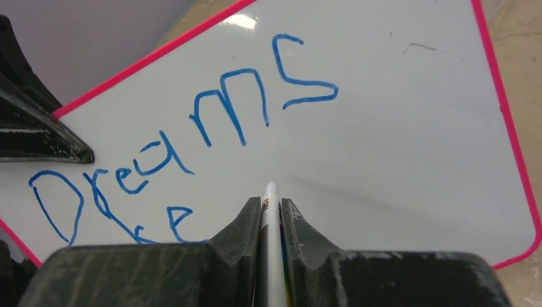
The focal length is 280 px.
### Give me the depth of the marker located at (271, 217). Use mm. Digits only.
117

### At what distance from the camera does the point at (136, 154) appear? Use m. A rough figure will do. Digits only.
0.22

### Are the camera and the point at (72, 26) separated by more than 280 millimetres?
Yes.

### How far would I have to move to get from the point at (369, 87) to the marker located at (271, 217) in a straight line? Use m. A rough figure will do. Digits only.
0.14

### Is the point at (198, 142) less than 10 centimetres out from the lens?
No.

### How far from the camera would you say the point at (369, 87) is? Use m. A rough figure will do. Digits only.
0.20

